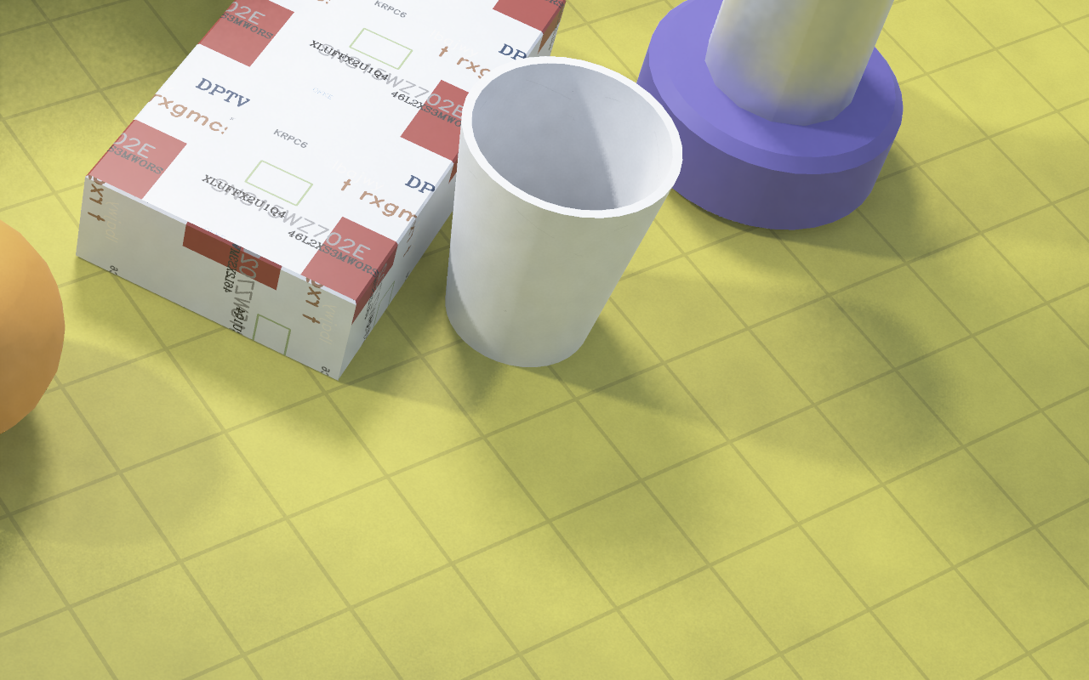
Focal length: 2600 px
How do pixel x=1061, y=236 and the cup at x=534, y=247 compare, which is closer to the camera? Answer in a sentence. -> That's the cup at x=534, y=247.
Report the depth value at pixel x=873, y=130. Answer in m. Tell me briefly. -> Around 0.871 metres.
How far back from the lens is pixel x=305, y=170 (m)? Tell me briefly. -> Estimated at 0.799 metres.
